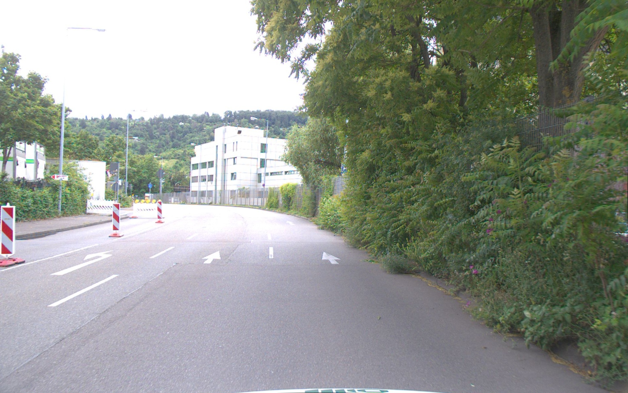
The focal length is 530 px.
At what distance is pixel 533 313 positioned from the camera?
4704 mm

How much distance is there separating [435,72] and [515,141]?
445 centimetres

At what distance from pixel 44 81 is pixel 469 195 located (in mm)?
26656

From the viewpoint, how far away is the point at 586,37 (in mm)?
4312

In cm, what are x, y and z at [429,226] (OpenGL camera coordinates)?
(219, -63, -1045)

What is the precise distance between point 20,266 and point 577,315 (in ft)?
38.2

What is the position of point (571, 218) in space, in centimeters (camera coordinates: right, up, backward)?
(214, -20, -447)

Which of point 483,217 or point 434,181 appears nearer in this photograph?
point 483,217

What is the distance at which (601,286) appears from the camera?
493cm

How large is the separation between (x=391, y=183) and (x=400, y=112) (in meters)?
2.53

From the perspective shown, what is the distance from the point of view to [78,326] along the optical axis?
6.40m

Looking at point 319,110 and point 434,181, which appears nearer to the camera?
point 434,181

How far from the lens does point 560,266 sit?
532 cm

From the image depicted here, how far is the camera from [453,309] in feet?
25.1

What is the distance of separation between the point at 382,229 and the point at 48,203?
2416 cm

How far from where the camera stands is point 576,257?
5.04 metres

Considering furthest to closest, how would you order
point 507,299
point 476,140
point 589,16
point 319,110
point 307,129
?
point 307,129 → point 319,110 → point 476,140 → point 507,299 → point 589,16

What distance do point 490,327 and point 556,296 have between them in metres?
1.18

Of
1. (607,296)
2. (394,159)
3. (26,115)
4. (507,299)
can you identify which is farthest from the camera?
(26,115)

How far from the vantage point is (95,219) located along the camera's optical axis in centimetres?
3461

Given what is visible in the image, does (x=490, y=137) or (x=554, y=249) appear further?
(x=490, y=137)

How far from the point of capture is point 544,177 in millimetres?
6015

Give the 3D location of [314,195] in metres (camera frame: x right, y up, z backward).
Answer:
(-0.36, -0.17, -39.25)
